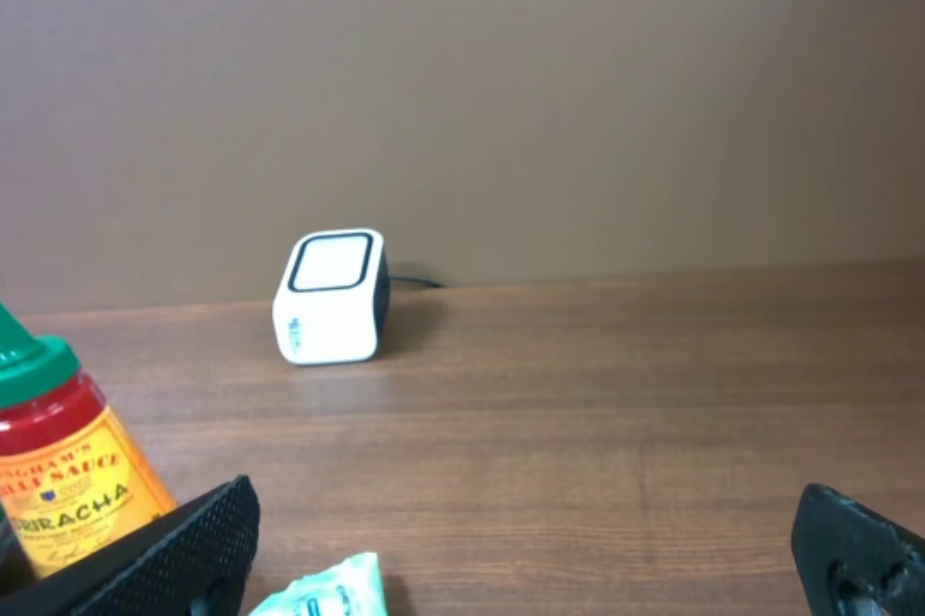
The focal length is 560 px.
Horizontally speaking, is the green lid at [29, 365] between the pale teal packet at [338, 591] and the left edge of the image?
Yes
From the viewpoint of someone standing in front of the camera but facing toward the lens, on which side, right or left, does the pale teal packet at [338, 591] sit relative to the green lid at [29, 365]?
Left
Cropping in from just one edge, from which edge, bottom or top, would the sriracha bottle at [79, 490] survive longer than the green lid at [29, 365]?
Top
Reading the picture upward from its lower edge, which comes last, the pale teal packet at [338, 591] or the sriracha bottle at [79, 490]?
The sriracha bottle
